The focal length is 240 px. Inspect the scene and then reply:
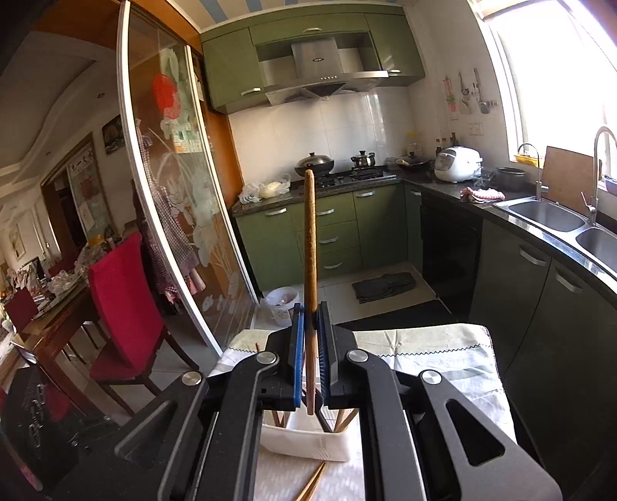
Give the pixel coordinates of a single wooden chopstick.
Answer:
(310,246)

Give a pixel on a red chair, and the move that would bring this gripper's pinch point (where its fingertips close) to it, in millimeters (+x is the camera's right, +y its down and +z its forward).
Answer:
(123, 301), offset (-824, 173, 693)

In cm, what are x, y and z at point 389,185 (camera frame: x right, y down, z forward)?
(60.4, -50.0, 160.6)

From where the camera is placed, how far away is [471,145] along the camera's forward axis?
49.97 inches

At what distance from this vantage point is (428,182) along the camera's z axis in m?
1.309

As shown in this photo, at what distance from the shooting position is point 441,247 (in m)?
1.238

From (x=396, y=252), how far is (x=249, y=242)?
1171 mm

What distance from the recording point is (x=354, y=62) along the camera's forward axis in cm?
163.5

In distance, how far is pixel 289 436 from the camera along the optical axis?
0.663 ft

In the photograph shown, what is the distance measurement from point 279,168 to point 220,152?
1.906ft

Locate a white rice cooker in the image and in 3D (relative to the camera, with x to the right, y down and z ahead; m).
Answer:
[456, 164], at (0.887, -0.534, 1.126)

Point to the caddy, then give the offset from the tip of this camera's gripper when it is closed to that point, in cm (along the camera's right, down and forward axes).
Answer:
(304,442), offset (-0.3, 17.8, 7.9)

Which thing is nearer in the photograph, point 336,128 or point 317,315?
point 317,315

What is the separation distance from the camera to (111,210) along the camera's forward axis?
2145 mm

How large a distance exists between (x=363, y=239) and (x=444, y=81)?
4.899 feet

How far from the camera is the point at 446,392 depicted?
5.7 centimetres

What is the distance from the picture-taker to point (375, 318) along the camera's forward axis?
58.43 inches

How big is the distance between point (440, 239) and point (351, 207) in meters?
0.681

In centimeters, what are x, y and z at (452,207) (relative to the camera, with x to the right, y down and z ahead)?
(73.5, -23.6, 101.9)

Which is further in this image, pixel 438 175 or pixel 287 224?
pixel 287 224

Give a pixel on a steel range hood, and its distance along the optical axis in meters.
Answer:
(319, 73), 1.455 meters

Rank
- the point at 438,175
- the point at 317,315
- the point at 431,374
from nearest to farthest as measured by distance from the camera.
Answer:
the point at 431,374, the point at 317,315, the point at 438,175

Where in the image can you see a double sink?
[555,221]
